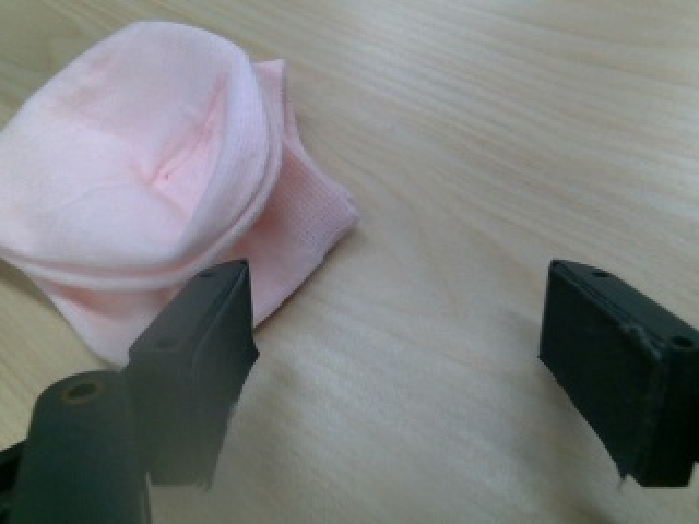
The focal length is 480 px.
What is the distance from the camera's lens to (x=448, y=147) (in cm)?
14.5

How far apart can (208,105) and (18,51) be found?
130 millimetres

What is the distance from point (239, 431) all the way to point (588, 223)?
0.103 meters

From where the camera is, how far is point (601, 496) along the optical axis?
0.092 metres

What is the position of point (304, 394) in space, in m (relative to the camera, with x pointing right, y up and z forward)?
(-0.010, -0.030, 0.109)

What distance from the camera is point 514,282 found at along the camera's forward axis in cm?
11.9

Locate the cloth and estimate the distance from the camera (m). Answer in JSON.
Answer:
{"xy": [132, 186], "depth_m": 0.121}

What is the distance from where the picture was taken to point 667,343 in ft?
0.205

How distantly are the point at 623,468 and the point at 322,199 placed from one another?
89 millimetres

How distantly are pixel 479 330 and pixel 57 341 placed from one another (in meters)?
0.107

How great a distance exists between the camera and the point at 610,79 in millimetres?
154

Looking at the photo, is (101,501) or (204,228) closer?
(101,501)

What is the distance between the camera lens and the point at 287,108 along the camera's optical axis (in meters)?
0.143

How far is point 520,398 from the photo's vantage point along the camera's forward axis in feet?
0.341

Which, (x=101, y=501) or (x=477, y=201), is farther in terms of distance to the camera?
(x=477, y=201)

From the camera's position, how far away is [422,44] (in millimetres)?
174

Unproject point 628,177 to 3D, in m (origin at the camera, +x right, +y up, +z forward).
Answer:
(0.079, 0.024, 0.132)

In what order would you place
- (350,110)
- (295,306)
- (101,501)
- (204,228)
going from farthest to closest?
1. (350,110)
2. (295,306)
3. (204,228)
4. (101,501)
